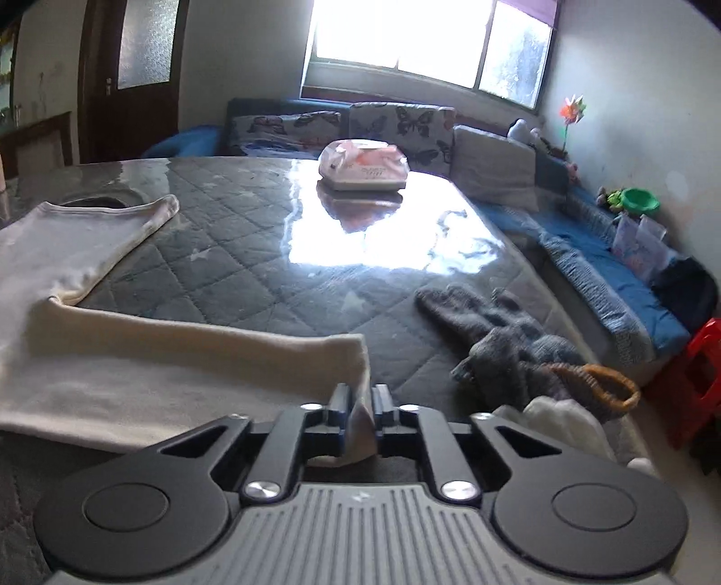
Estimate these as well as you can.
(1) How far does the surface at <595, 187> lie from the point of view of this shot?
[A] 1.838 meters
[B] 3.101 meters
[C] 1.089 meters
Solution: A
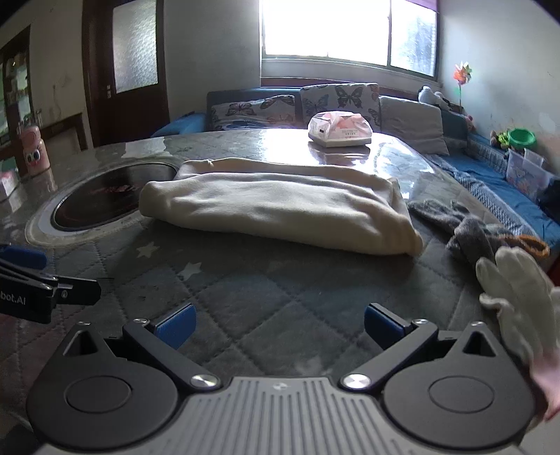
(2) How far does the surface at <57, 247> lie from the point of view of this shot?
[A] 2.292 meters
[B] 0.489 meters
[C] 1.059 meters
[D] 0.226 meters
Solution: D
